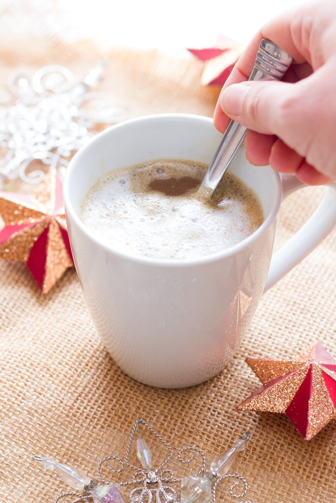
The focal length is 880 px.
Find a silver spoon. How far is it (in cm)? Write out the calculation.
Pixel: (235, 130)
Edges: (203, 195), (277, 47)
Size in pixels = √((277 − 203)² + (195 − 47)²) = 165 px
Physical size ≈ 7.1 cm
Depth = focal length × physical size ÷ size in pixels = 880 × 7.1 ÷ 165 = 37.9 cm
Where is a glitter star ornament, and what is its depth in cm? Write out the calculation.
Pixel: (218, 60)
Edges: (202, 85), (231, 40)
Size in pixels = √((231 − 202)² + (85 − 40)²) = 54 px
Physical size ≈ 3.5 cm
Depth = focal length × physical size ÷ size in pixels = 880 × 3.5 ÷ 54 = 57.0 cm
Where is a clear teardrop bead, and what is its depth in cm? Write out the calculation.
Pixel: (65, 473)
Edges: (35, 455), (86, 484)
Size in pixels = √((86 − 35)² + (484 − 455)²) = 59 px
Physical size ≈ 2.5 cm
Depth = focal length × physical size ÷ size in pixels = 880 × 2.5 ÷ 59 = 37.3 cm
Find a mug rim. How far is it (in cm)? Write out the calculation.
Pixel: (153, 259)
Edges: (66, 173), (259, 235)
Size in pixels = √((259 − 66)² + (235 − 173)²) = 203 px
Physical size ≈ 8.2 cm
Depth = focal length × physical size ÷ size in pixels = 880 × 8.2 ÷ 203 = 35.5 cm
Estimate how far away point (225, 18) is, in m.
0.710
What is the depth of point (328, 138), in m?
0.326
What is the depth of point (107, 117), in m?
0.565
